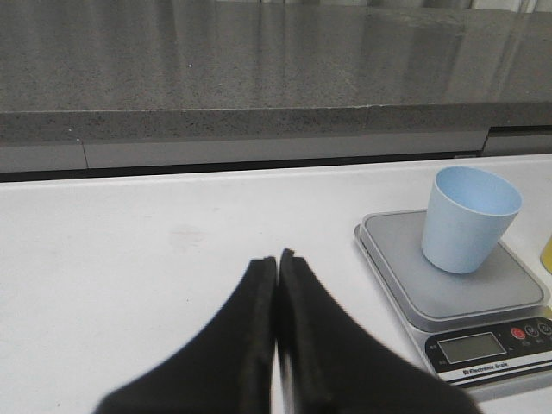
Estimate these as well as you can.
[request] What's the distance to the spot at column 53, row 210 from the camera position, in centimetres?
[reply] 50.2
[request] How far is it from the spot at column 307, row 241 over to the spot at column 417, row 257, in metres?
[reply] 0.123
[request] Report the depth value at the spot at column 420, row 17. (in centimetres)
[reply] 104.9
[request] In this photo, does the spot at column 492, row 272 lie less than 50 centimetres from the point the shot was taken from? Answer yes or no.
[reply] yes
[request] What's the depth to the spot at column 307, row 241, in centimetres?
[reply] 48.8
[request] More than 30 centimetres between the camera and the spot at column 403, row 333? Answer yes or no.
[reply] yes
